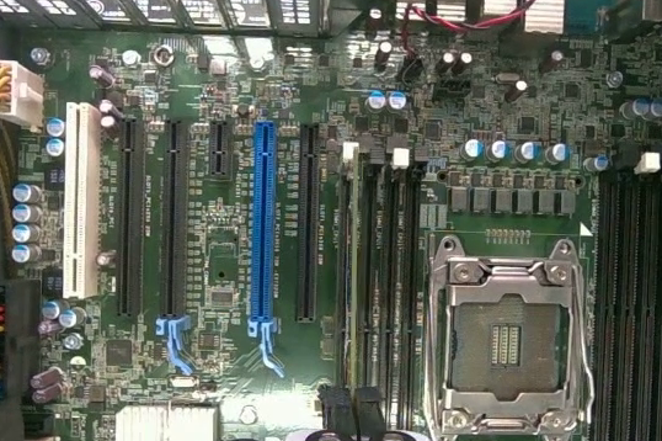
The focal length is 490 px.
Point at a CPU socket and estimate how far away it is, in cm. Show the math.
Pixel: (506, 334)
Endpoints: (507, 432), (509, 257)
Size in the image = sqrt((509 - 507)^2 + (432 - 257)^2) = 175 px
Real size ≈ 8.4 cm
Distance = focal length * real size / size in the image = 490 * 8.4 / 175 = 23.5 cm
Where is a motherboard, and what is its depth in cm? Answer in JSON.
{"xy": [358, 208], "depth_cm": 23.0}
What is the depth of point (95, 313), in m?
0.228
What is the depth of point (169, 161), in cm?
22.4
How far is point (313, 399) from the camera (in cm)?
23.2
